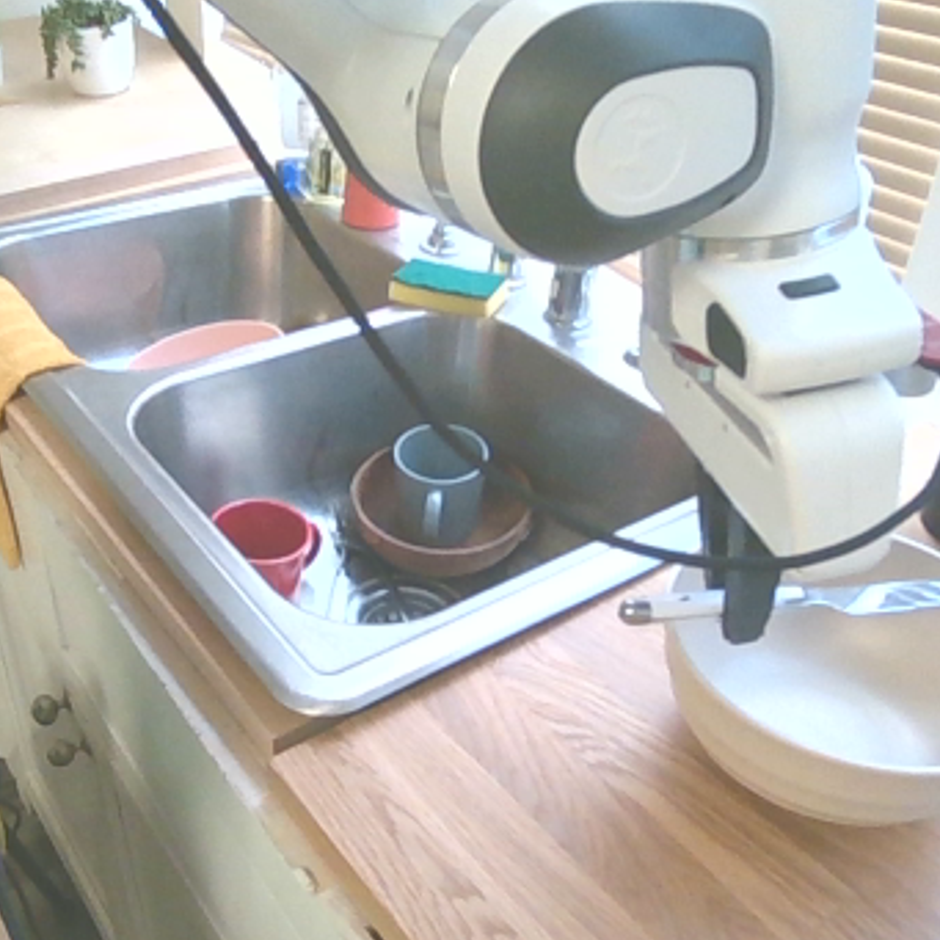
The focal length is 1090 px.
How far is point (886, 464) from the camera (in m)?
0.400
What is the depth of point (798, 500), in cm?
40.4
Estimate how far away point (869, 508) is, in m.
0.407
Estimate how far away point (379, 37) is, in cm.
42.5
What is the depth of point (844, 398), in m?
0.397
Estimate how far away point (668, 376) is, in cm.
53.8
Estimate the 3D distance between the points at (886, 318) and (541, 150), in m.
0.144
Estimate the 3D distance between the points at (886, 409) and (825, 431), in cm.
2.3
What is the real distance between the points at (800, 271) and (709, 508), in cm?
15.4
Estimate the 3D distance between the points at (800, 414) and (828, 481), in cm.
2.7
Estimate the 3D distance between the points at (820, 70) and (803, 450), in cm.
13.3
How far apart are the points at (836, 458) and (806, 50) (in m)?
0.143
